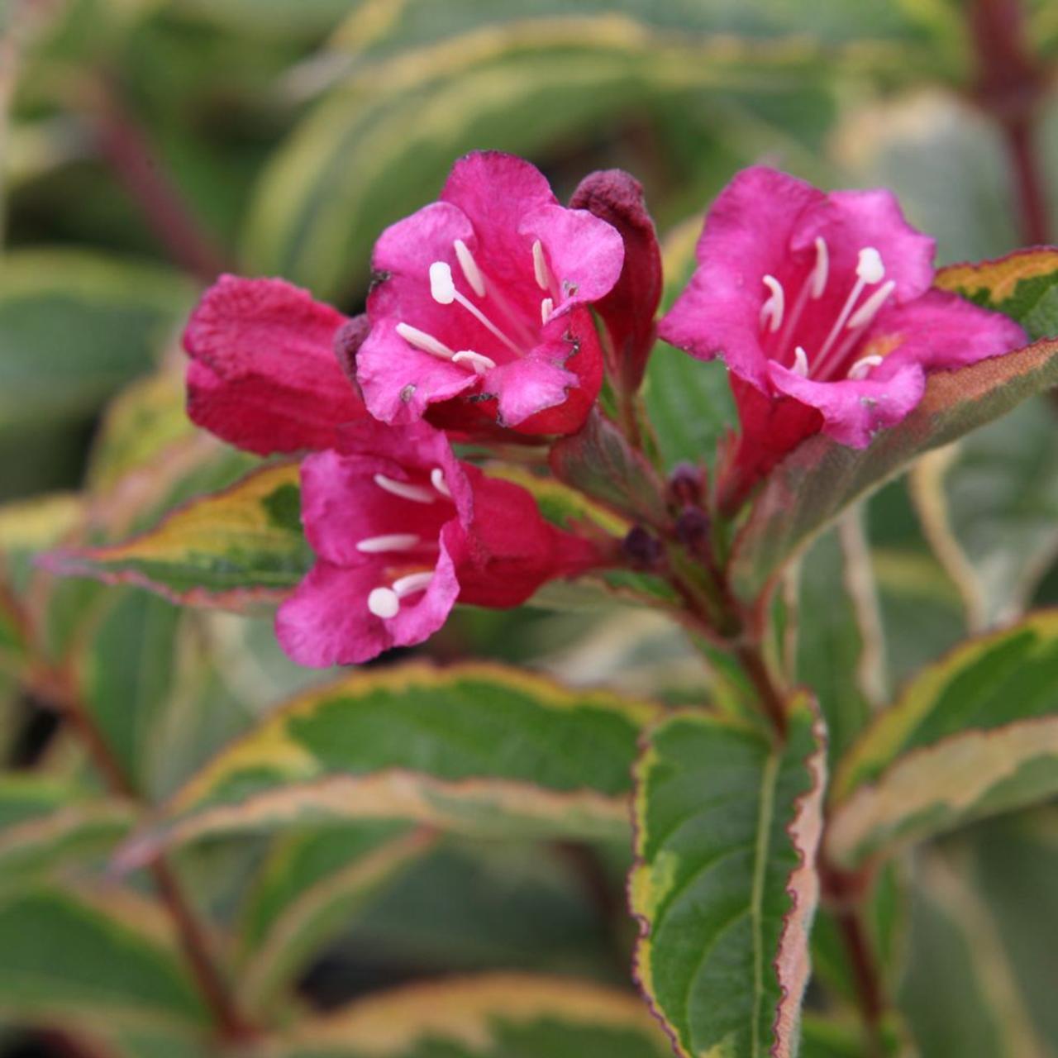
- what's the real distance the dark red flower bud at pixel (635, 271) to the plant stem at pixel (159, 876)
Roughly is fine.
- 5 inches
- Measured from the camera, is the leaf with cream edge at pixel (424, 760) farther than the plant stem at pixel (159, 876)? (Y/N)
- N
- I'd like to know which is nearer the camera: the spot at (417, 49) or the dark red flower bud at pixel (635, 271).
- the dark red flower bud at pixel (635, 271)
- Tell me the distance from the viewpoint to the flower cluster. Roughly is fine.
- 6 inches
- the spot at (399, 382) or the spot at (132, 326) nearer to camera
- the spot at (399, 382)
